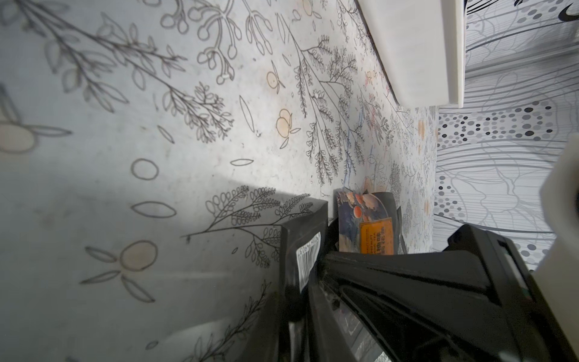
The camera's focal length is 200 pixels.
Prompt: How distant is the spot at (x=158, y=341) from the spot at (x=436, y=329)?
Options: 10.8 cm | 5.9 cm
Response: 10.8 cm

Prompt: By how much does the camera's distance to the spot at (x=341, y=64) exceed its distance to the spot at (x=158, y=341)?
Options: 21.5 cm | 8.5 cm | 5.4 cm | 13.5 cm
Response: 8.5 cm

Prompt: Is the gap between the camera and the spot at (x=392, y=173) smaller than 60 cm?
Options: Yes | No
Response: Yes

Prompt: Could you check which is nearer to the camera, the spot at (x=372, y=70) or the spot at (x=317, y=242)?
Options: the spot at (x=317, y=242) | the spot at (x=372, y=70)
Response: the spot at (x=317, y=242)

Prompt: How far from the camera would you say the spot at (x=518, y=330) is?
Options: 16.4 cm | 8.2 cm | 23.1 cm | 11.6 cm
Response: 8.2 cm

